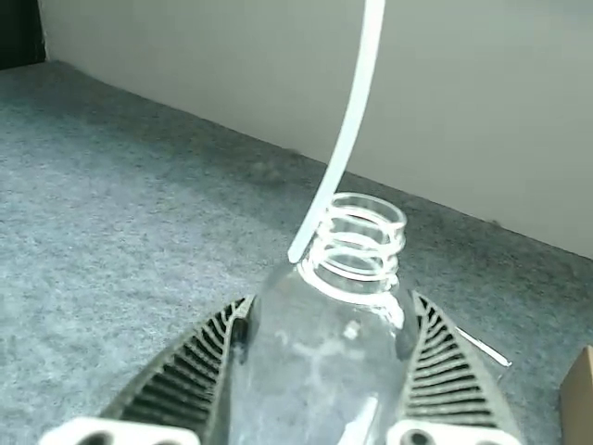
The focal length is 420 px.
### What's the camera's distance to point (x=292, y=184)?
45.7 centimeters.

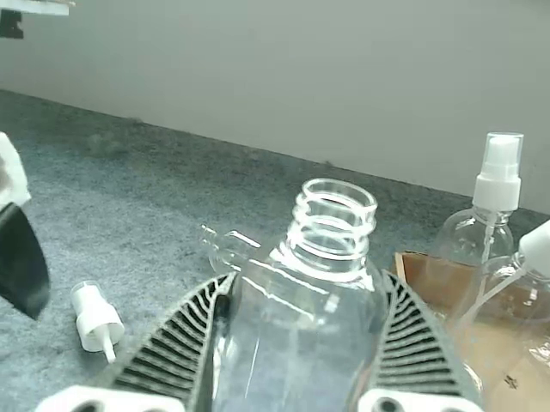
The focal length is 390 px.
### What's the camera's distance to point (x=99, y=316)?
22.2 centimeters.

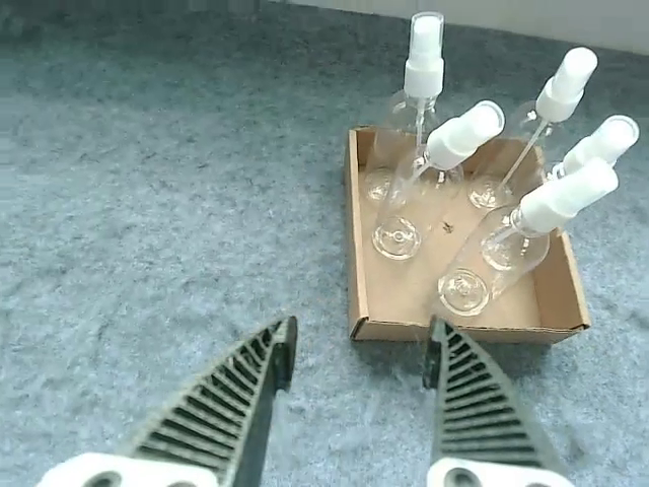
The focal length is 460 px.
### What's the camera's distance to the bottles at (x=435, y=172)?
26.3 centimeters.

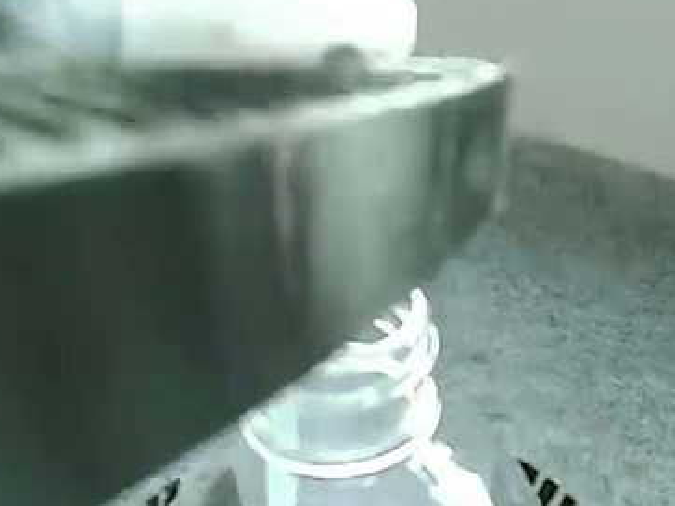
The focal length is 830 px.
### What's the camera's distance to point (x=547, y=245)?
35.9 centimeters.

